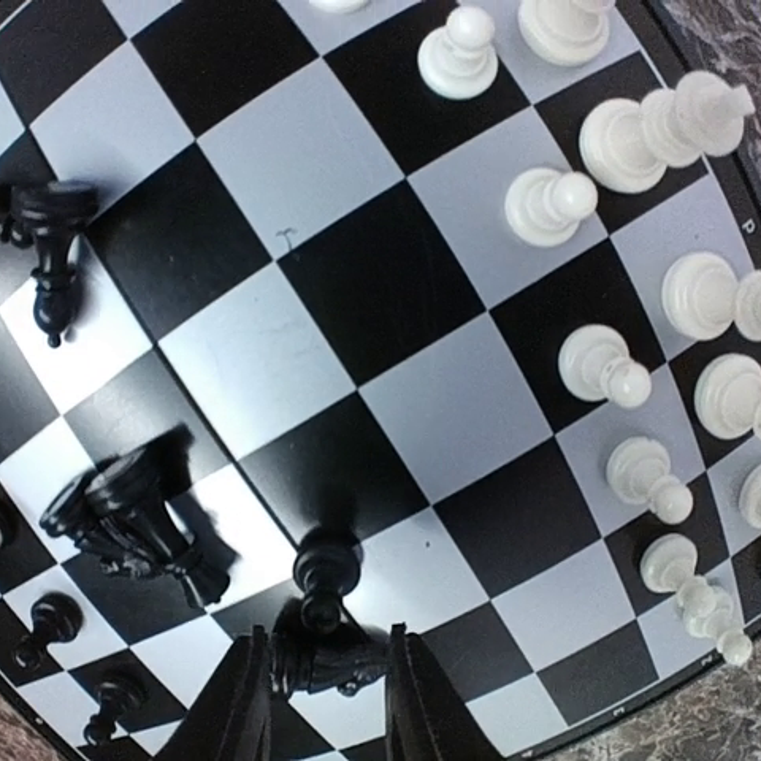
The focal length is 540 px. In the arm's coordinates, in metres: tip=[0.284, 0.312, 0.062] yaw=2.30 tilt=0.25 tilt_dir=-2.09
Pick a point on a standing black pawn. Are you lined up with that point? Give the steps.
Standing black pawn: at (325, 568)
Where the gripper would land: (335, 595)
Gap right in the picture ≈ -0.002 m
Gap up in the picture ≈ 0.006 m
Picture right, in the arm's axes = (cos(yaw), sin(yaw)) = (cos(2.30), sin(2.30)) = (-0.666, 0.746)
Picture up, in the arm's axes = (-sin(yaw), cos(yaw)) = (-0.746, -0.666)
Move = gap right × picture right + gap up × picture up = -0.002 × (-0.666, 0.746) + 0.006 × (-0.746, -0.666) = (-0.003, -0.005) m
Target = tip + move = (0.284, 0.312) + (-0.003, -0.005) = (0.281, 0.307) m
Length of the move = √((-0.003)² + (-0.005)²) = 0.006 m
Lined up (within 0.02 m)? 0.006 < 0.02, so yes
